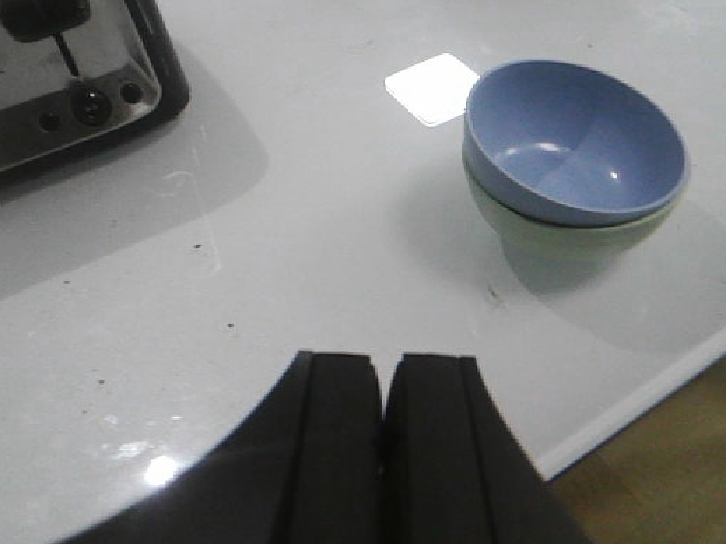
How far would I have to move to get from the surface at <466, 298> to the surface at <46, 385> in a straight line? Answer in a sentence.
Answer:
The surface at <466, 298> and the surface at <46, 385> are 25 centimeters apart.
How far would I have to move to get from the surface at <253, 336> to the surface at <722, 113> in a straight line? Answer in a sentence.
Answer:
The surface at <253, 336> and the surface at <722, 113> are 39 centimeters apart.
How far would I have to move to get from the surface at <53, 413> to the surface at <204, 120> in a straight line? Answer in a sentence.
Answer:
The surface at <53, 413> and the surface at <204, 120> are 27 centimeters apart.
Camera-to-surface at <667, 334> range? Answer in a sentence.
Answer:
In camera coordinates, the surface at <667, 334> has a depth of 39 centimeters.
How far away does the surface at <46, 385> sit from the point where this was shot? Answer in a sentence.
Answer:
The surface at <46, 385> appears at a camera distance of 41 centimeters.
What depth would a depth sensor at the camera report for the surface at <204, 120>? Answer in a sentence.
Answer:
The surface at <204, 120> lies at roughly 57 centimeters from the camera.
